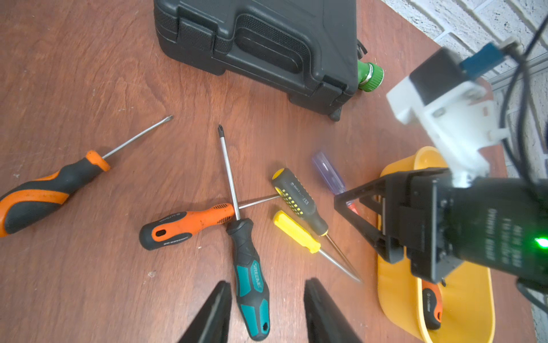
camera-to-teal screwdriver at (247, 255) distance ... 7.5 inches
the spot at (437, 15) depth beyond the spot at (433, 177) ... 13.0 inches
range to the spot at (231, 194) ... 8.2 inches
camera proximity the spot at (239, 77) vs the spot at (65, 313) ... the spot at (65, 313)
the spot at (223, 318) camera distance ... 2.9 inches
